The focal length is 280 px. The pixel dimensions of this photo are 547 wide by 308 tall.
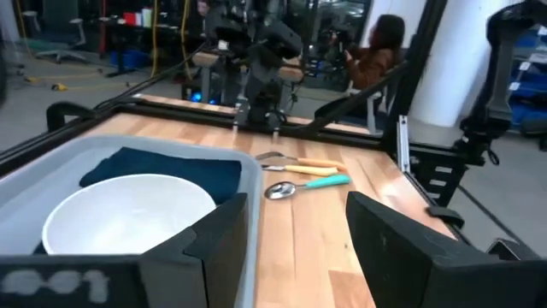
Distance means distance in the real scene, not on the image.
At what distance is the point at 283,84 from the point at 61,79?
4440 millimetres

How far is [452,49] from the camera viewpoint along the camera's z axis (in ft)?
11.527

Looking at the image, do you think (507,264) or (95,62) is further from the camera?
(95,62)

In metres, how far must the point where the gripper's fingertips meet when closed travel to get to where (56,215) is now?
0.257

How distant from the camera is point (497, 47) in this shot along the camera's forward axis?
0.658m

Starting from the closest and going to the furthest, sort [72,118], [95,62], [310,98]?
[72,118] → [310,98] → [95,62]

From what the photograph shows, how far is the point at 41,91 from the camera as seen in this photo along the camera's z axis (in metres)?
3.298

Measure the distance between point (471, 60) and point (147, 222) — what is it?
4.346 metres

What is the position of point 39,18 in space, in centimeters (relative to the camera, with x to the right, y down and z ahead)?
(-382.2, -224.9, 444.8)

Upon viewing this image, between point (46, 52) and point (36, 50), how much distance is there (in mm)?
135

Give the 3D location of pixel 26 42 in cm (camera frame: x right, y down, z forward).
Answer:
(-409.1, -188.2, 450.0)

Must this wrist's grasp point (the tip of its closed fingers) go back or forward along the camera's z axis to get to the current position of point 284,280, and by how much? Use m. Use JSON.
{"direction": "forward", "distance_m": 0.218}

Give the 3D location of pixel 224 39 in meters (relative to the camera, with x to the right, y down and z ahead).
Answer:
(-0.082, -0.189, 0.444)

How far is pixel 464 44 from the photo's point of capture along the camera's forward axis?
11.354 feet

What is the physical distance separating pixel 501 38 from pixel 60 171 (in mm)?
959

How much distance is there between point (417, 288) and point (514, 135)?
6.138 metres

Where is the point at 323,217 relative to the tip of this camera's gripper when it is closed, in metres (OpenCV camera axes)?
(0.068, 0.080, 0.342)

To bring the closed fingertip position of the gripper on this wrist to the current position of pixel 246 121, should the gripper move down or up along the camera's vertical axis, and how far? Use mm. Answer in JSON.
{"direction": "up", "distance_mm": 115}

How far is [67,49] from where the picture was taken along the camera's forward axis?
183.92 inches

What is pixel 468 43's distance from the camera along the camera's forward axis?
3.447 meters

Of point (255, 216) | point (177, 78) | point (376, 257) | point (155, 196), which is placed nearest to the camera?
point (376, 257)

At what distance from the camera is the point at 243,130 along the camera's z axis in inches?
29.36

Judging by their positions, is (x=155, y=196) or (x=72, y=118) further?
(x=72, y=118)

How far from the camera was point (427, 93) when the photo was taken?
12.470 ft

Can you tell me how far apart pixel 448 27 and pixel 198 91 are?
3.180m

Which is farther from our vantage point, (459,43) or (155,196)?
(459,43)

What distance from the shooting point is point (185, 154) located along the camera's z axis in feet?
1.809
